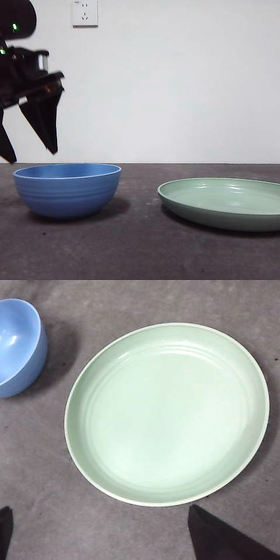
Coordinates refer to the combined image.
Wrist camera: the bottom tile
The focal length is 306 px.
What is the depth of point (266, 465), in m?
0.278
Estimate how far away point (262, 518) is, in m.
0.264
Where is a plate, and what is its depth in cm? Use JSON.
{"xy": [166, 413], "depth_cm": 32.3}
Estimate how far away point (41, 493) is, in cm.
34.0
